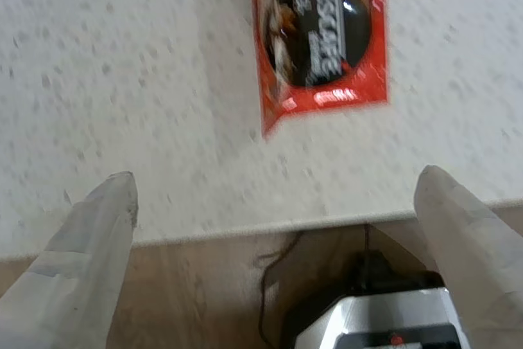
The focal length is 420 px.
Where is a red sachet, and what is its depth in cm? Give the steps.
Location: (316, 8)
Endpoints: (256, 54), (385, 43)
Size in the image = √((385 - 256)² + (54 - 43)²) = 129 px
Real size ≈ 5.0 cm
Depth = focal length × real size / size in the image = 420 × 5.0 / 129 = 16.3 cm
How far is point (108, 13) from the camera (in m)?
0.16
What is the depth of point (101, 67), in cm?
16.6
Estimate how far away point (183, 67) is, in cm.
16.7
